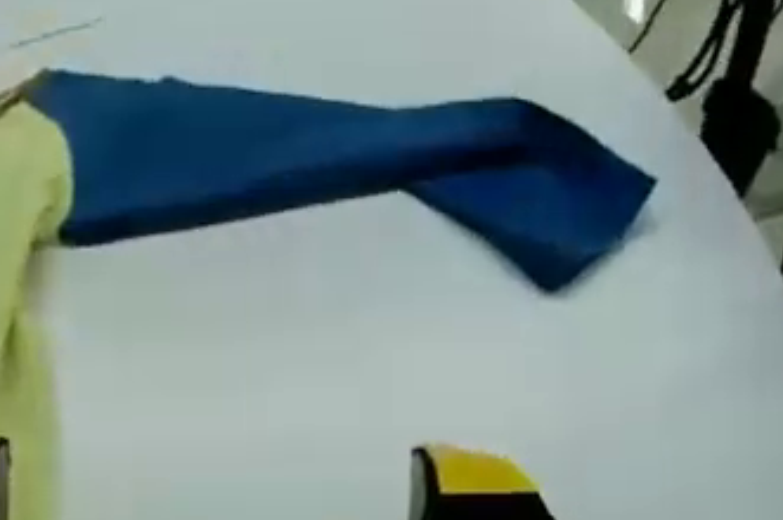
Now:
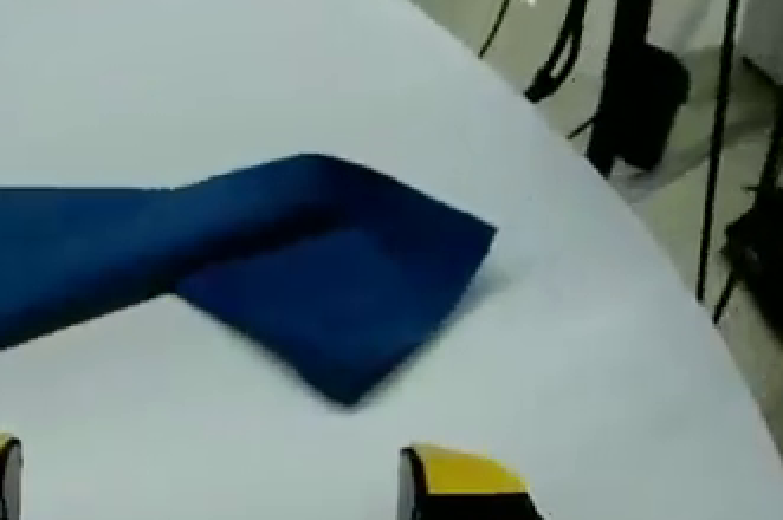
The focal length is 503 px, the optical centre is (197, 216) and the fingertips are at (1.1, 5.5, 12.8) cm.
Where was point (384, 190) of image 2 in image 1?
[572, 137]
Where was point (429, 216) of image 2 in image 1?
[604, 162]
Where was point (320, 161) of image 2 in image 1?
[526, 106]
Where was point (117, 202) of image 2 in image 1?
[337, 111]
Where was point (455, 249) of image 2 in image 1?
[620, 192]
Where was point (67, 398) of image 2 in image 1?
[285, 276]
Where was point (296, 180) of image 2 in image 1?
[507, 118]
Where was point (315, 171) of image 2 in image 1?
[521, 113]
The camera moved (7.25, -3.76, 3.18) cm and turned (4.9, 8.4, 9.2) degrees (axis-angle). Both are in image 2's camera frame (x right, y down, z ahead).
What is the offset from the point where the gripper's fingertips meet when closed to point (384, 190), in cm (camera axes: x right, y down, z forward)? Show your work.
Same point in image 1: (572, 137)
Lens distortion: too large to triangulate
Depth ≈ 19.3 cm
Right of the camera ≈ 7.5 cm
Down from the camera ≈ -1.1 cm
From the fingertips = (right, down, depth) - fingertips = (7.5, -1.1, 19.3) - (1.1, 5.5, 12.8) = (6.4, -6.6, 6.5) cm
Between the fingers? no
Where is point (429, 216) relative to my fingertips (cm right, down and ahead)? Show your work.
Same point in image 1: (604, 162)
Lens distortion: too large to triangulate
Depth ≈ 17.9 cm
Right of the camera ≈ 8.9 cm
Down from the camera ≈ 0.0 cm
From the fingertips = (right, down, depth) - fingertips = (8.9, 0.0, 17.9) - (1.1, 5.5, 12.8) = (7.8, -5.5, 5.1) cm
Between the fingers? no
